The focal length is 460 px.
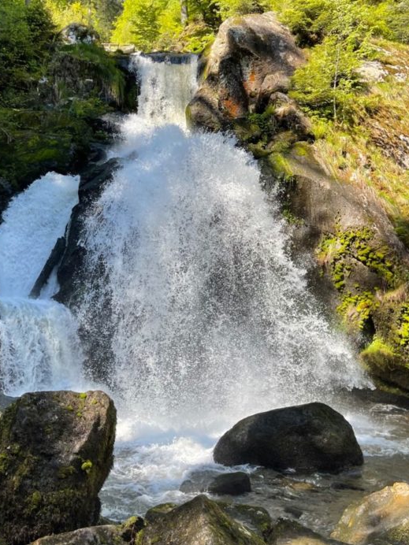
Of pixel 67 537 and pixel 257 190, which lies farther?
pixel 257 190

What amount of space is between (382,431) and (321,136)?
8527mm

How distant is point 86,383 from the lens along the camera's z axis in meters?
11.7

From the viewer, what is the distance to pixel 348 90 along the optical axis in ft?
47.1

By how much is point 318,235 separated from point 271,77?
6.74m

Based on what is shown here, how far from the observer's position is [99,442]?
4.76 meters

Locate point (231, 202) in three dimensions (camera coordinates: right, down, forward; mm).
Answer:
(776, -2090, 13676)

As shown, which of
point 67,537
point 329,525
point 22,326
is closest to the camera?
point 67,537

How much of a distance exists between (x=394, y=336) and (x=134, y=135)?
525 inches

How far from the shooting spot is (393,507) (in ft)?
17.7

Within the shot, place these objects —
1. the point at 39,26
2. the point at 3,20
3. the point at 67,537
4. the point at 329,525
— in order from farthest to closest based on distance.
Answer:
the point at 39,26 → the point at 3,20 → the point at 329,525 → the point at 67,537

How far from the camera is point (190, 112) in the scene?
16.7m

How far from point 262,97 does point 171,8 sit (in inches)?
771

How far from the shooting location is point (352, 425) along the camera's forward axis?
10.4 meters

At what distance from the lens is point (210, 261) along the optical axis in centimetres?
1300

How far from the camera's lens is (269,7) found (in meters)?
20.6

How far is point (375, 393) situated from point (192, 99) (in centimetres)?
1162

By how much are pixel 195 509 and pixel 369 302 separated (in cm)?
956

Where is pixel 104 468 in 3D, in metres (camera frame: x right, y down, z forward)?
(-1.04, 1.99, 4.88)

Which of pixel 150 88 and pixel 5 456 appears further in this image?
pixel 150 88

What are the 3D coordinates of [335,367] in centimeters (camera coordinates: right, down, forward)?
(311, 224, 1173)

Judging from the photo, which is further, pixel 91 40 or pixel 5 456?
pixel 91 40

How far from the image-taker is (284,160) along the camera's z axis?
13760 millimetres
